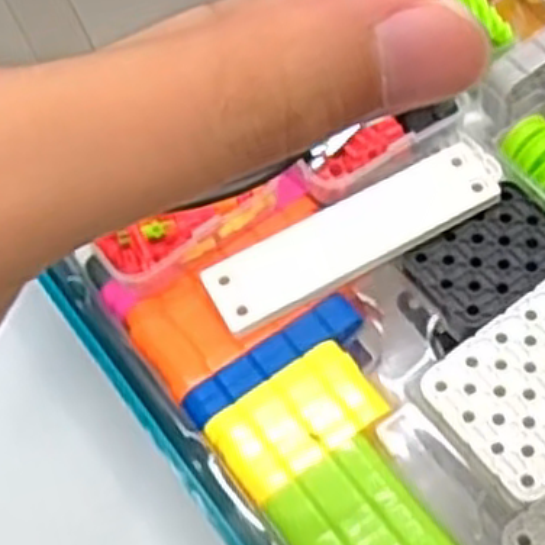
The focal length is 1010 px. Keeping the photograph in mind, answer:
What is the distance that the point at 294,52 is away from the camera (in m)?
0.112

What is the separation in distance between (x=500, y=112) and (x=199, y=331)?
0.138m

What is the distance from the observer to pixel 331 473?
0.299 metres

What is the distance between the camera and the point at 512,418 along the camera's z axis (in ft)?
0.985

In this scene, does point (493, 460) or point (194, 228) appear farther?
point (194, 228)

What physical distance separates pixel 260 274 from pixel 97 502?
9.5cm

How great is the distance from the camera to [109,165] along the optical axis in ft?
0.357

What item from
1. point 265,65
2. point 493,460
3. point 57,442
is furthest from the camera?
point 57,442

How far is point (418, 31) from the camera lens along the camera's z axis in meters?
0.115

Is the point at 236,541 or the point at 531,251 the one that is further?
the point at 531,251

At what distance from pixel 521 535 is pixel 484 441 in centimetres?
2.9

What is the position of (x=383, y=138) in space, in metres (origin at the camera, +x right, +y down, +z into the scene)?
(0.037, -0.045, 0.336)

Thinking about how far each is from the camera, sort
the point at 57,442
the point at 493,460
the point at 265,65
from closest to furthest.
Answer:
1. the point at 265,65
2. the point at 493,460
3. the point at 57,442

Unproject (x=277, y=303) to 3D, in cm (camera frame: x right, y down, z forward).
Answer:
(0.2, 1.0, 32.4)

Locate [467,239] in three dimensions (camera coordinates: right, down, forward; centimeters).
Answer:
(6.5, -1.1, 33.1)

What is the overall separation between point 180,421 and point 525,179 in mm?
143

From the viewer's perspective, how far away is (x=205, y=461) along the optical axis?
1.003ft

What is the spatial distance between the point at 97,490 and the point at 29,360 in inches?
2.16

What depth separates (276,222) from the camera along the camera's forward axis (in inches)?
13.50

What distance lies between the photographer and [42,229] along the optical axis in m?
0.109

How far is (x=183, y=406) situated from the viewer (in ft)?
1.040

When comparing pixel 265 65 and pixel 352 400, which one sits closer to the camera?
pixel 265 65
